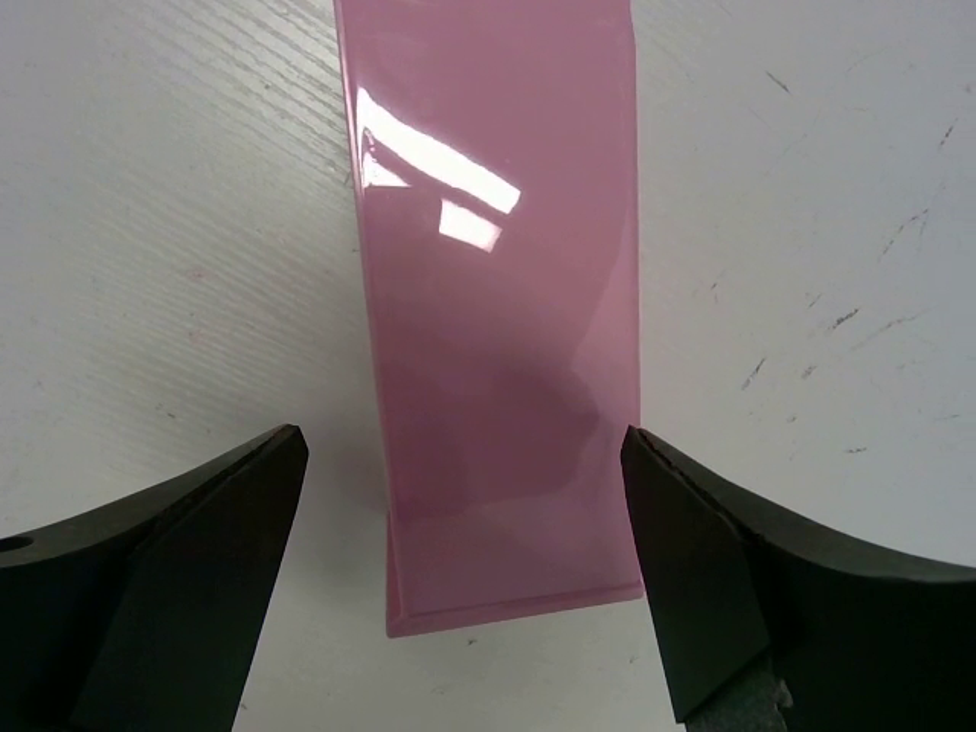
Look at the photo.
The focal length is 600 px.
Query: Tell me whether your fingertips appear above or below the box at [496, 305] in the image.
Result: below
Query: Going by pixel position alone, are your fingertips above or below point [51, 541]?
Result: above
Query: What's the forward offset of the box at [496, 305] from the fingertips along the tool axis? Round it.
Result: roughly 3 centimeters
